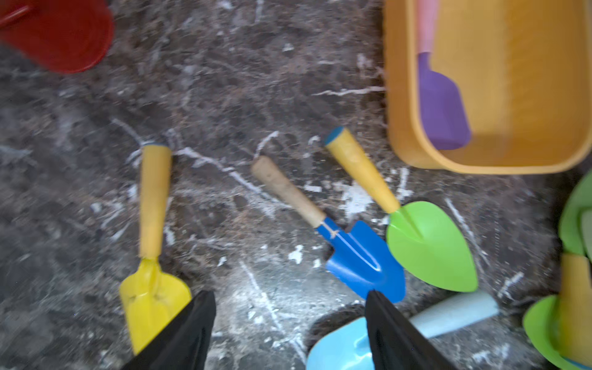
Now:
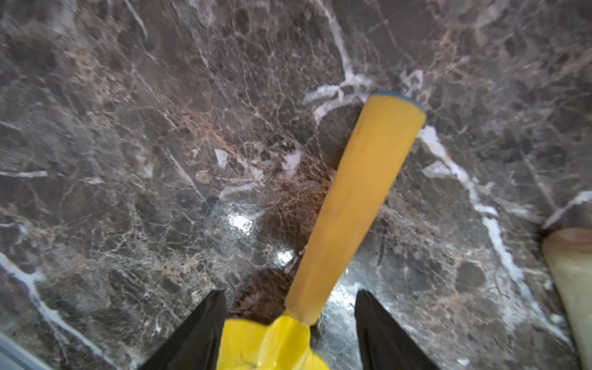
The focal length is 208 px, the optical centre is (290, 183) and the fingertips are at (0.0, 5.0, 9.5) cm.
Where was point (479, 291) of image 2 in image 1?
[248, 205]
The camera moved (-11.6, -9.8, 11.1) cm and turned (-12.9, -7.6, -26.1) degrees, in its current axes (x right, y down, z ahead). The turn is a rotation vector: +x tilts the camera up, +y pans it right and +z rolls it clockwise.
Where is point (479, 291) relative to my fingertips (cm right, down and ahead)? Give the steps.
In image 1: (248, 205)
Lens distortion: small
Without the rotation = (248, 205) rotated by (12.9, 7.6, 26.1) degrees = (280, 145)
Parallax in x = 280 - 479 = -199 px
Pixels from centre = 280 - 290 = -10 px
Depth = (focal length * move right - pixels from centre * move ahead) / parallax = (208 * (-11.6) - (-10) * 11.1) / (-199) = (-2412.8 - (-111)) / (-199) = -2301.8 / (-199) = 11.6 cm
Right of the camera: about 10.7 cm
Down from the camera: about 5.6 cm
From the fingertips = (right, down, depth) - fingertips = (10.7, 5.6, 11.6) - (0.0, 5.0, 9.5) = (10.7, 0.6, 2.1) cm
Would closing now pinch that exact spot? no
